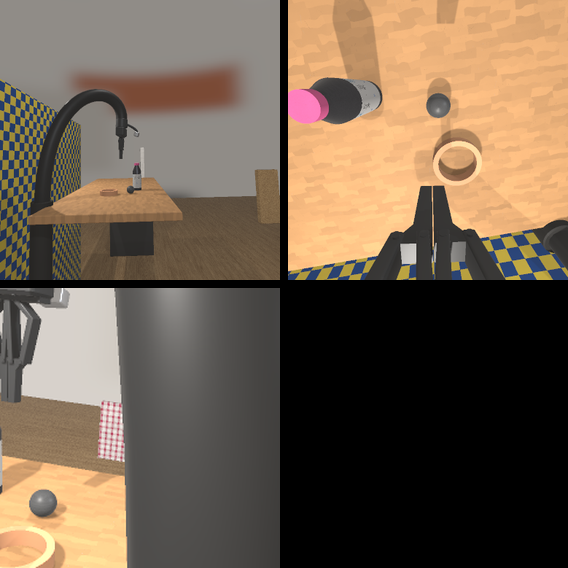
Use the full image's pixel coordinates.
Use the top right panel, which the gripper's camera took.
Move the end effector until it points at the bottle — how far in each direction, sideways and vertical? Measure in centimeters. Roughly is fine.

left by 10 centimetres / up by 8 centimetres

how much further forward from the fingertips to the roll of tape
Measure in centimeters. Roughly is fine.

19 centimetres

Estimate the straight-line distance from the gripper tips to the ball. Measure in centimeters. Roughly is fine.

16 centimetres

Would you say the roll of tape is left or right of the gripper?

right

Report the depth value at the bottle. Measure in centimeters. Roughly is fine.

17 centimetres

